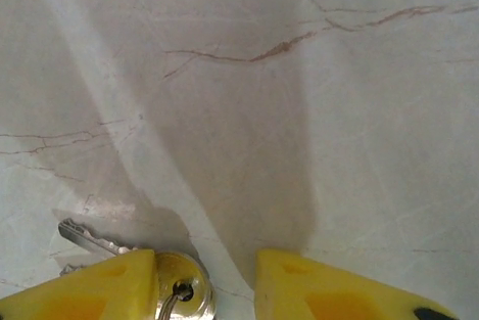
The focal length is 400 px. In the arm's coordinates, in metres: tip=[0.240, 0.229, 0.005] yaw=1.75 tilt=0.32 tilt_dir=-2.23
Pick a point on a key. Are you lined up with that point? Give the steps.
Key: pixel (194, 300)
Spot straight below the gripper: (204, 267)
Offset right in the picture ~ -0.003 m
Offset up in the picture ~ -0.009 m
Picture right, in the arm's axes = (cos(yaw), sin(yaw)) = (cos(1.75), sin(1.75)) = (-0.178, 0.984)
Picture up, in the arm's axes = (-sin(yaw), cos(yaw)) = (-0.984, -0.178)
Move = offset right * picture right + offset up * picture up = -0.003 * (-0.178, 0.984) + (-0.009) * (-0.984, -0.178) = (0.009, -0.001) m
New position = tip + move = (0.240, 0.229) + (0.009, -0.001) = (0.249, 0.228) m
Distance to move = sqrt(0.009**2 + (-0.001)**2) = 0.009 m
Lined up (within 0.02 m)? 0.009 < 0.02, so yes
